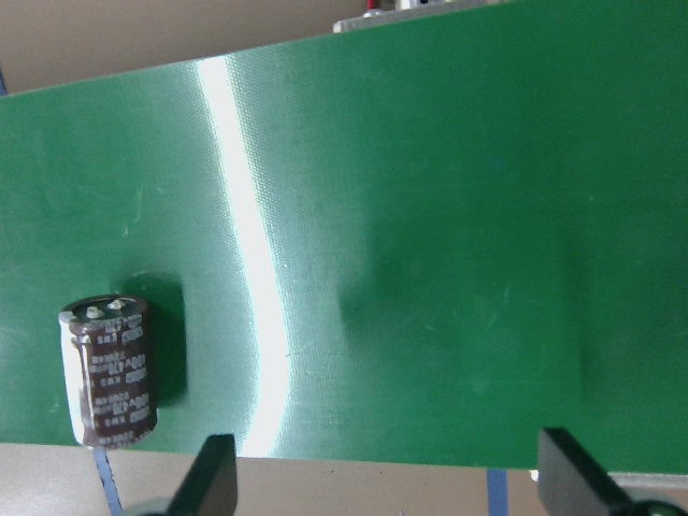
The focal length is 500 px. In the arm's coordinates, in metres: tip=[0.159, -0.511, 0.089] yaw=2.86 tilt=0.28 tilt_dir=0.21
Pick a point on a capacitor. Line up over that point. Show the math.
Capacitor: pixel (105, 335)
Spot straight below the gripper: (392, 413)
Offset right in the picture ~ -0.101 m
Offset up in the picture ~ 0.028 m
Picture right, in the arm's axes = (cos(yaw), sin(yaw)) = (cos(2.86), sin(2.86)) = (-0.961, 0.278)
Picture up, in the arm's axes = (-sin(yaw), cos(yaw)) = (-0.278, -0.961)
Move = offset right * picture right + offset up * picture up = -0.101 * (-0.961, 0.278) + 0.028 * (-0.278, -0.961) = (0.089, -0.055) m
New position = tip + move = (0.159, -0.511) + (0.089, -0.055) = (0.248, -0.566) m
Distance to move = sqrt(0.089**2 + (-0.055)**2) = 0.105 m
Lined up before moving (within 0.02 m)? 0.105 >= 0.02, so no
